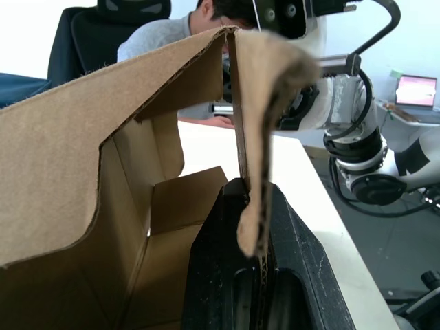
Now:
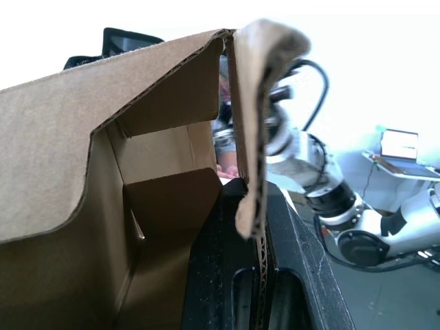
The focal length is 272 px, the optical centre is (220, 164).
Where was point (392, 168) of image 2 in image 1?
[407, 116]
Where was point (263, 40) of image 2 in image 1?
moved
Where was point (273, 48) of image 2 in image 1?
moved
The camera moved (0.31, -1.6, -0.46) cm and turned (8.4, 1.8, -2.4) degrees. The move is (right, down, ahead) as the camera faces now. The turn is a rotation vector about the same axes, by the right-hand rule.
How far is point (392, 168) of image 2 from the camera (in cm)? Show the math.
Match in image 1: (407, 116)
Lens distortion: small
Corrected for the turn = (407, 116) rotated by (-8.4, -1.8, 2.4) degrees = (393, 164)
Shift in y = 164 − 168 = -4 px, too small to triangulate
Depth ≈ 109.7 cm
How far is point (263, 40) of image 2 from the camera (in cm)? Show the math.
Match in image 1: it moved, so can't triangulate
Depth ≈ 6.5 cm
